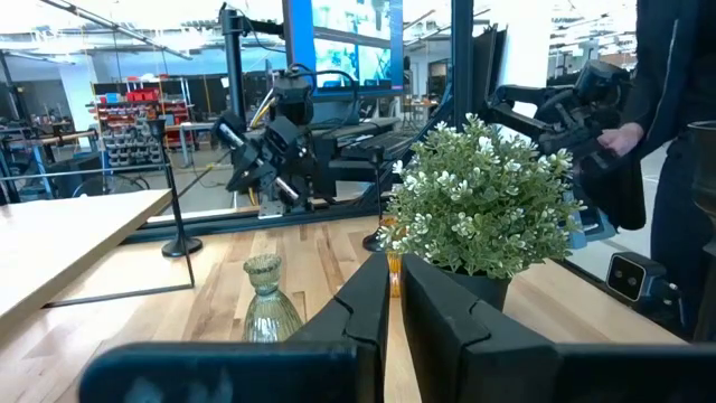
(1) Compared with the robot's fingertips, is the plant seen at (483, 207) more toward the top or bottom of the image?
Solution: top
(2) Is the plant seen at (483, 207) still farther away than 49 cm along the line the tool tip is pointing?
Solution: nope
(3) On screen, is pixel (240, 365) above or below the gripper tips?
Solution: below
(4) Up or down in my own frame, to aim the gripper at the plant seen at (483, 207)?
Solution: down
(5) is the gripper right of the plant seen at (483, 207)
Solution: nope
